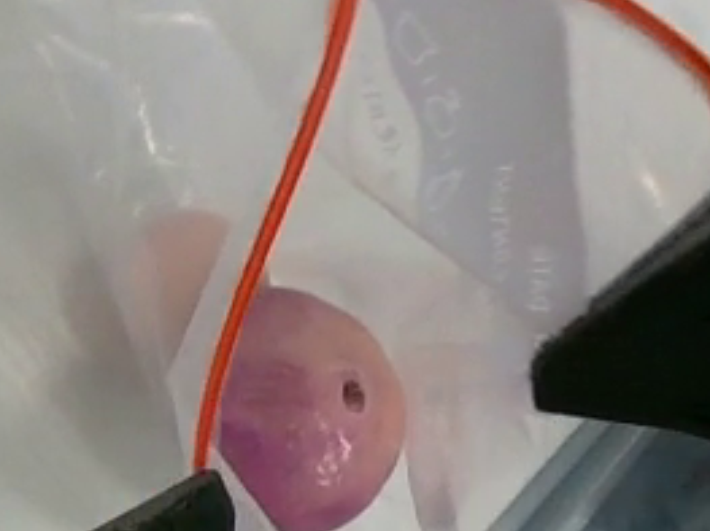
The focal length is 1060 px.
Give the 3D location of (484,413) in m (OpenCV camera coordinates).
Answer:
(0.060, 0.069, 0.486)

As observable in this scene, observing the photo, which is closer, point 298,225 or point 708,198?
point 708,198

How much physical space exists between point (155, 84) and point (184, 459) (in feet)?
0.471

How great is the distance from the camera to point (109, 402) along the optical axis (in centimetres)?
39.0

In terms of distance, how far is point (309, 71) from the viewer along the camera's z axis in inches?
18.58

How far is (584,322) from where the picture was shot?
0.201 m

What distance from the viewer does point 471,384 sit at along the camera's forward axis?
0.486 m

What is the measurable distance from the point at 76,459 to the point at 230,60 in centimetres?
17.2

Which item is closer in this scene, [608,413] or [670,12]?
[608,413]

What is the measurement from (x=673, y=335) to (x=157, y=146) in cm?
27.6

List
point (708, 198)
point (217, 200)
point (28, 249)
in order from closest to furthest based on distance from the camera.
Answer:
point (708, 198), point (28, 249), point (217, 200)

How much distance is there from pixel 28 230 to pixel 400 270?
158mm

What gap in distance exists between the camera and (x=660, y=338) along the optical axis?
19.1 cm

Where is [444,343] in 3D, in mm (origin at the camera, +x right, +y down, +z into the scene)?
(41, 36, 482)

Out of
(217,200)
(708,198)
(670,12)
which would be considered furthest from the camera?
(670,12)

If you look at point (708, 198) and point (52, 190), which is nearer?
point (708, 198)

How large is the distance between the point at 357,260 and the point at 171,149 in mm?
89

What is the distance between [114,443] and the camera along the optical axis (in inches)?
15.26

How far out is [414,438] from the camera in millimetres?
461

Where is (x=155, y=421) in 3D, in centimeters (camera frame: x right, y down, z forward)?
(-7.1, 5.7, 39.8)

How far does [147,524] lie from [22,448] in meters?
0.260

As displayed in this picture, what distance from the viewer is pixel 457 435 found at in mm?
475

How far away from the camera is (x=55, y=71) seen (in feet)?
1.344
